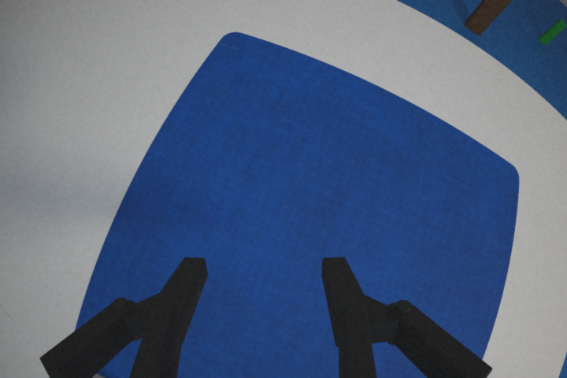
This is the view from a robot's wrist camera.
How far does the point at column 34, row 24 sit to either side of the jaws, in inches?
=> Approximately 9.9 in left.
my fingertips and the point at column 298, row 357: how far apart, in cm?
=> I'd put it at 6.7 cm.
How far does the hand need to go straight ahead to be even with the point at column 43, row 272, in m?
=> 0.012 m more.
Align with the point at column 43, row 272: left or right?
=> It's left for the point at column 43, row 272.
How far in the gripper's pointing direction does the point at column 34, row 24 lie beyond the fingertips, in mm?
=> Estimated 127 mm.
